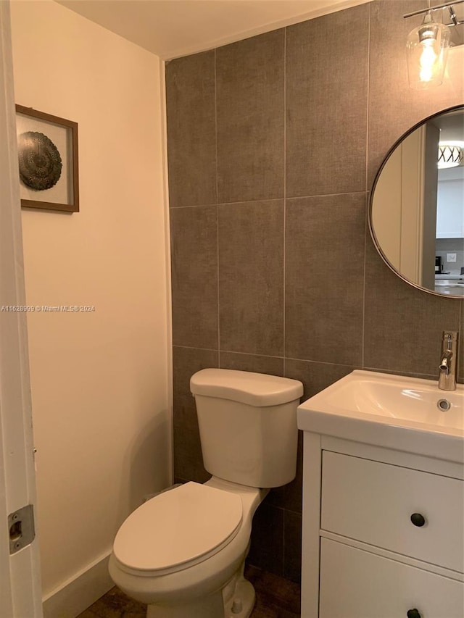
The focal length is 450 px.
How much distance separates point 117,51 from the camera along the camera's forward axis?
174 cm

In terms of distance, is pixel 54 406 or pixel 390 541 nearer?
pixel 390 541

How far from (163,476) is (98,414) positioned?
552mm

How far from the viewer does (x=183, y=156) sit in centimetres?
194

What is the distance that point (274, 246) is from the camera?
1.75 meters

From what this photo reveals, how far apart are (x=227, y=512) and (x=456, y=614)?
67 centimetres

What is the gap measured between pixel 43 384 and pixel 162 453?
76 centimetres

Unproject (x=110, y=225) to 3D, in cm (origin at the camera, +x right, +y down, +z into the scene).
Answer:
(-48, -33, 176)

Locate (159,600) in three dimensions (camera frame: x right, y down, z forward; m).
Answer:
(-0.20, 0.80, 1.23)

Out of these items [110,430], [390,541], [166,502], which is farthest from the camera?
[110,430]

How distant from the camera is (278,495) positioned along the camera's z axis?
182 centimetres

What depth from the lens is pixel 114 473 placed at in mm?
1836

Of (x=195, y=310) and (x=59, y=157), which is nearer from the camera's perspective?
(x=59, y=157)

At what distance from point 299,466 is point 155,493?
71 centimetres

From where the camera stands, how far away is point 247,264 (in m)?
1.83

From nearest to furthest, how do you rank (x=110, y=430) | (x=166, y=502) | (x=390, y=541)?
(x=390, y=541), (x=166, y=502), (x=110, y=430)

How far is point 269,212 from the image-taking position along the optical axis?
1752mm

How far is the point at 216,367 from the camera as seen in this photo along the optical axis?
1.95m

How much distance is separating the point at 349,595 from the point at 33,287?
1.33m

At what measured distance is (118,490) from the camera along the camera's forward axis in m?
1.86

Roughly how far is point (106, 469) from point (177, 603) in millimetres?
669

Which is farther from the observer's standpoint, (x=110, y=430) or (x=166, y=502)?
(x=110, y=430)

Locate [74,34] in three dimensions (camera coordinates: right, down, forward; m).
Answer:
(-0.56, -0.97, 1.57)
